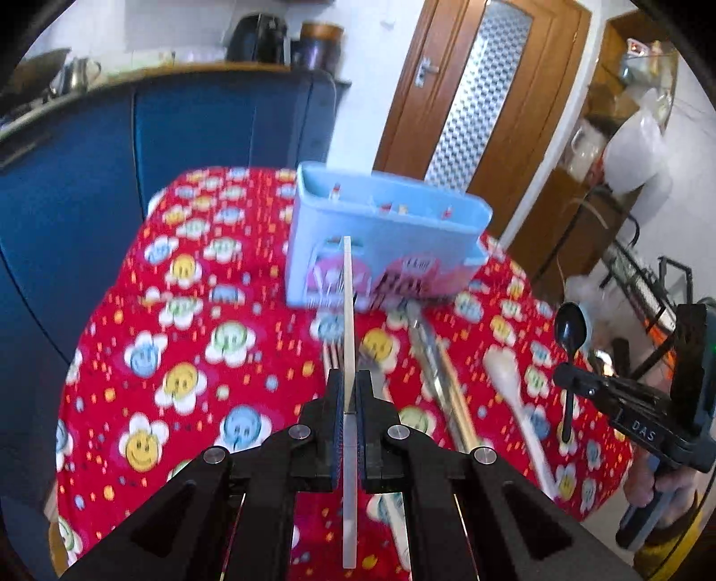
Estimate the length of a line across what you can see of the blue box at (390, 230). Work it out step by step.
Real size ≈ 12.3 cm
Edges: (382, 306), (396, 175)
Size in pixels = √((396 - 382)² + (306 - 175)²) = 132 px
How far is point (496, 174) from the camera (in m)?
1.264
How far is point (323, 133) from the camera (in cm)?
129.7
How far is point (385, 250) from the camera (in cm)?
20.9
